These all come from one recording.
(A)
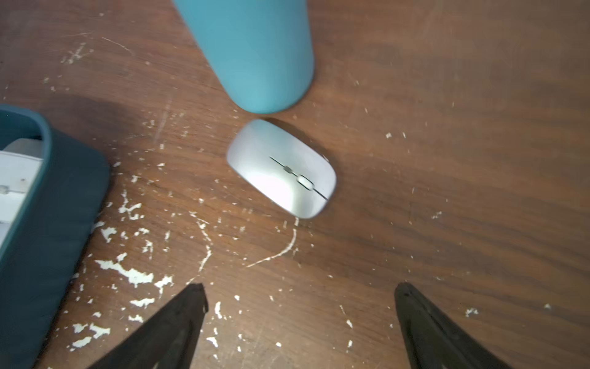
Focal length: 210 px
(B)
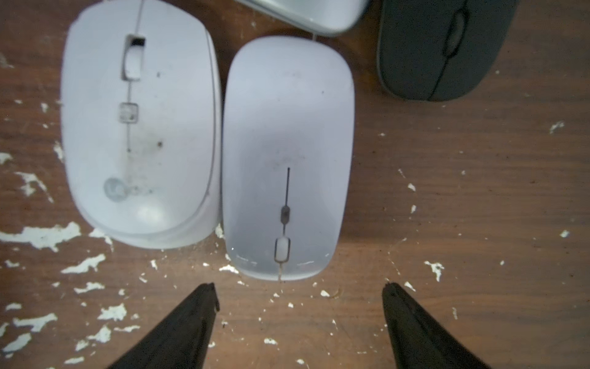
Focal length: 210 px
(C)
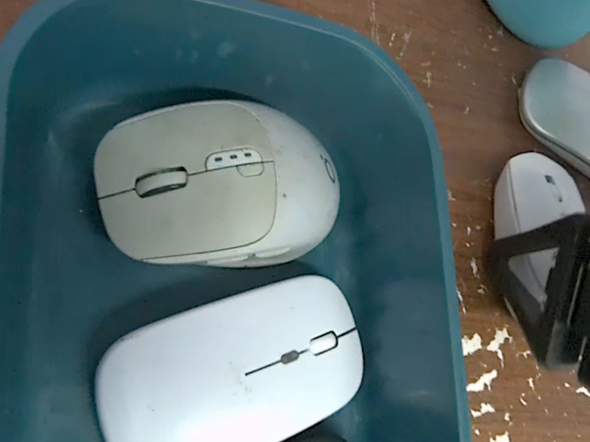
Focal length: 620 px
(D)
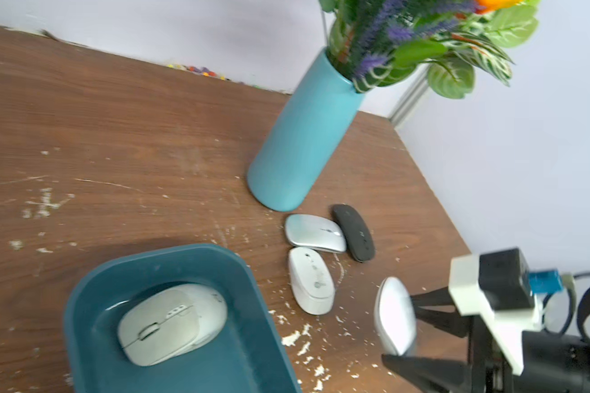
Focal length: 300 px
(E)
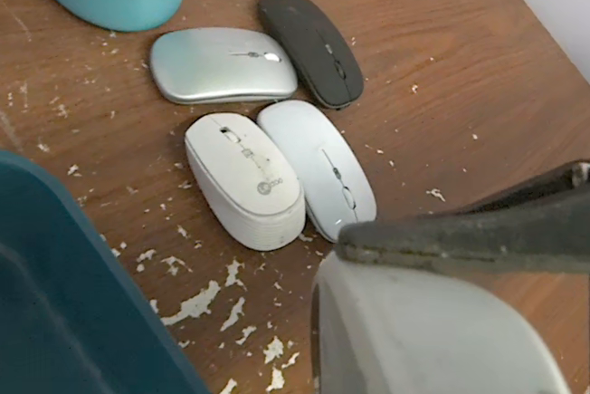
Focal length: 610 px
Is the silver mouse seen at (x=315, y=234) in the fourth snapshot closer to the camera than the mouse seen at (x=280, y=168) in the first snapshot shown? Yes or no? no
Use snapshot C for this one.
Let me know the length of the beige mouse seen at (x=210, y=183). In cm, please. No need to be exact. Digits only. 10
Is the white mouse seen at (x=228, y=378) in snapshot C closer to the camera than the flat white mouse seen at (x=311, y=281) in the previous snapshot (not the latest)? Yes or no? yes
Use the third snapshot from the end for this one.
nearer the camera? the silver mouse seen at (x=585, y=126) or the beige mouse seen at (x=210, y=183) beige mouse
